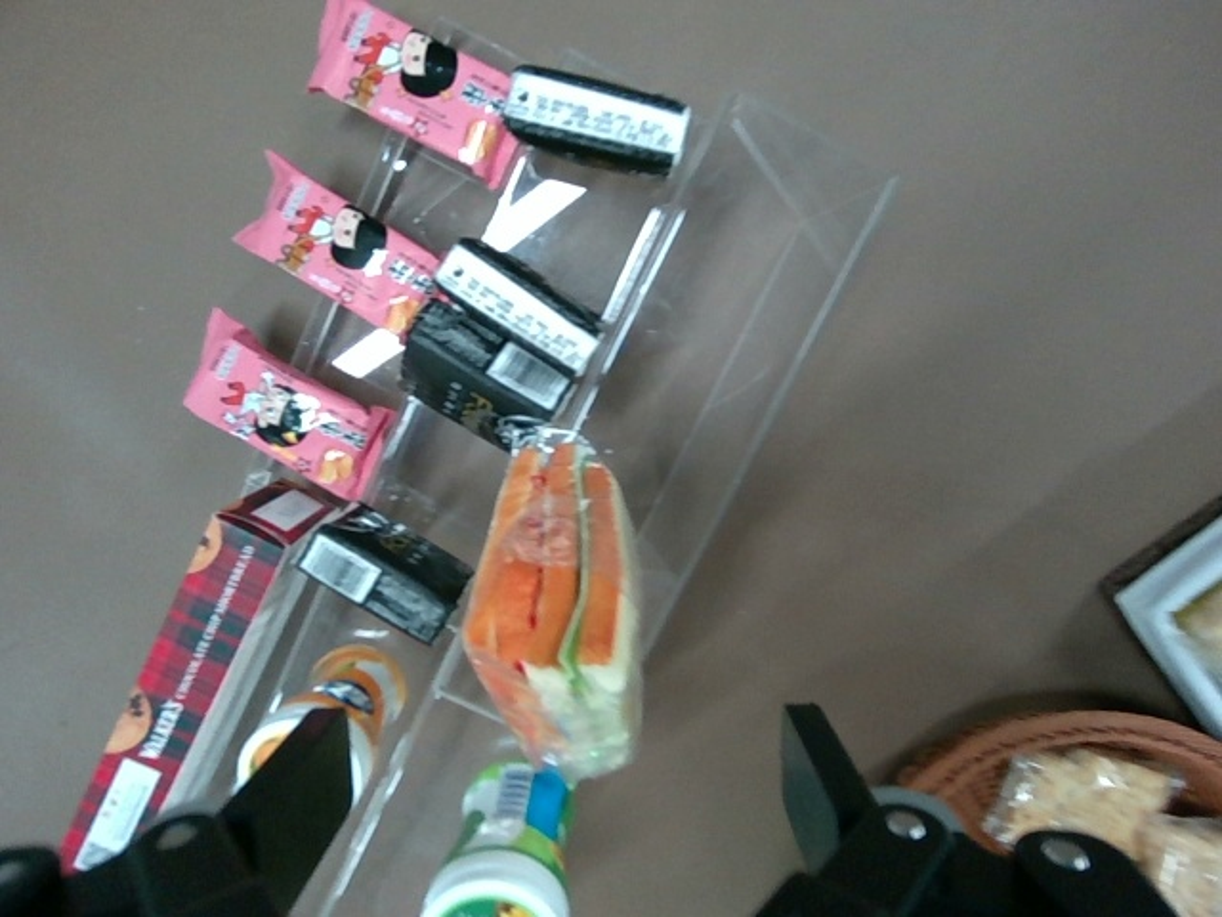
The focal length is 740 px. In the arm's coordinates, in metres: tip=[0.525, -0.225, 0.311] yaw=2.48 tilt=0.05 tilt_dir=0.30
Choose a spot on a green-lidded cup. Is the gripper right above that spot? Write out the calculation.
Green-lidded cup: at (501, 858)
Where the gripper would land: (596, 588)
Error right in the image ≈ -0.039 m
Error up in the image ≈ -0.111 m
Image right, in the arm's axes = (cos(yaw), sin(yaw)) = (cos(2.48), sin(2.48)) = (-0.789, 0.614)
Image up, in the arm's axes = (-sin(yaw), cos(yaw)) = (-0.614, -0.789)
Move = error right × image right + error up × image up = -0.039 × (-0.789, 0.614) + (-0.111) × (-0.614, -0.789) = (0.099, 0.064) m
New position = tip + move = (0.525, -0.225) + (0.099, 0.064) = (0.624, -0.161) m
Length of the move = √(0.099² + 0.064²) = 0.118 m
Lined up (within 0.02 m)? 0.118 ≥ 0.02, so no
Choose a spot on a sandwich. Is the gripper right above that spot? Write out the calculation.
Sandwich: at (554, 631)
Where the gripper would land: (596, 588)
Error right in the image ≈ -0.013 m
Error up in the image ≈ -0.011 m
Image right, in the arm's axes = (cos(yaw), sin(yaw)) = (cos(2.48), sin(2.48)) = (-0.789, 0.614)
Image up, in the arm's axes = (-sin(yaw), cos(yaw)) = (-0.614, -0.789)
Move = error right × image right + error up × image up = -0.013 × (-0.789, 0.614) + (-0.011) × (-0.614, -0.789) = (0.017, 0.001) m
New position = tip + move = (0.525, -0.225) + (0.017, 0.001) = (0.542, -0.224) m
Length of the move = √(0.017² + 0.001²) = 0.017 m
Lined up (within 0.02 m)? 0.017 < 0.02, so yes
